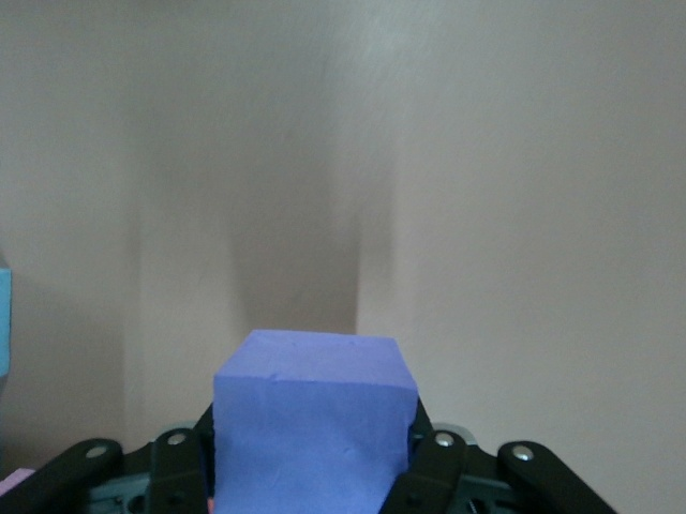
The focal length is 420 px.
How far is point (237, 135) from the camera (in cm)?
23.1
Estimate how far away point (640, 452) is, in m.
0.252
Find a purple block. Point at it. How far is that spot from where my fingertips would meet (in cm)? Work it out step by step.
Where the fingertips would meet: pixel (320, 418), depth ≈ 16.4 cm
Purple block: pixel (315, 409), depth ≈ 11.9 cm
Forward = object depth - fingertip depth = 11.9 - 16.4 = -4.5 cm
Right of the fingertips ≈ 0.2 cm
Down from the fingertips ≈ -2.0 cm
Total distance = sqrt(forward^2 + right^2 + down^2) = sqrt((-4.5)^2 + 0.2^2 + (-2.0)^2) = 4.9 cm
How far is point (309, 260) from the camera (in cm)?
23.7
